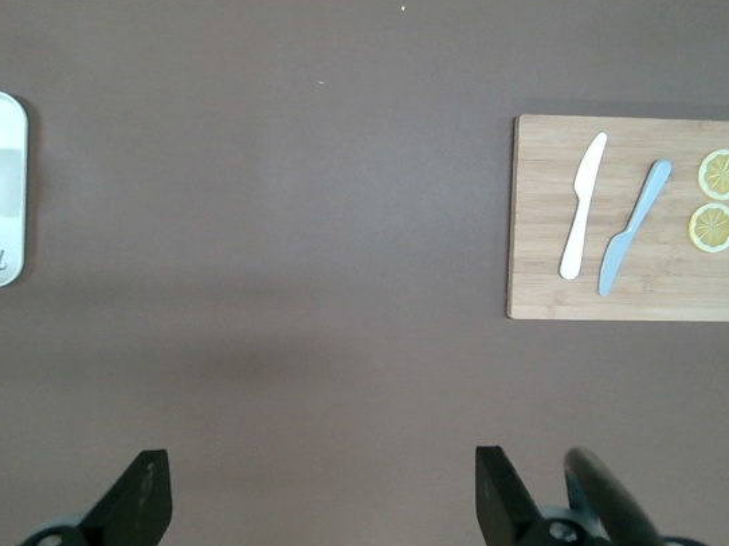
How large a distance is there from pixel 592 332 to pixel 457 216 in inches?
8.65

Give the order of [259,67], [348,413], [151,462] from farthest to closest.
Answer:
[348,413] > [259,67] > [151,462]

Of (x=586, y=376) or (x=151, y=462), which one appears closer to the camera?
(x=151, y=462)

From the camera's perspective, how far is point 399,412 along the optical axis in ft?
2.07

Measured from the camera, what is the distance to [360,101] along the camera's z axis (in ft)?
1.96

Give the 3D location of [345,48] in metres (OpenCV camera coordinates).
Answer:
(-0.022, -0.257, 0.590)

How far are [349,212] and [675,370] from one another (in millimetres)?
449

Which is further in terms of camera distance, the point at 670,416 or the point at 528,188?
the point at 670,416

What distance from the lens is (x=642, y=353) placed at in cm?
64.2

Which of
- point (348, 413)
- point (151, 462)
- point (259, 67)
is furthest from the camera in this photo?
point (348, 413)

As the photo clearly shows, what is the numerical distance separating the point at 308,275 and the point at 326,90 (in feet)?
0.70

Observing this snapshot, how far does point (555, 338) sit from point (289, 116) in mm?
413

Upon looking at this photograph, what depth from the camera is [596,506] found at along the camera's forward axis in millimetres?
108

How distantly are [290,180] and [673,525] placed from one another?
646mm

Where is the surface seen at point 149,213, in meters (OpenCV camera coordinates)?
(-0.249, -0.069, 0.594)

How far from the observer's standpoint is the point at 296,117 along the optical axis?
0.59m

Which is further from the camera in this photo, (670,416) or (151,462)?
(670,416)

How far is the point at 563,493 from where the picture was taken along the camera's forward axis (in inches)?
25.57

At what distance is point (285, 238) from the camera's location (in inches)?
23.84

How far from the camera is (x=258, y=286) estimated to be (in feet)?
2.00

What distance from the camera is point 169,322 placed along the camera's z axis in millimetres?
607

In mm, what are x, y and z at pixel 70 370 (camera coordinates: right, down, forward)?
(-347, 116, 605)

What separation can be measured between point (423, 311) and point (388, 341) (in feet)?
0.18
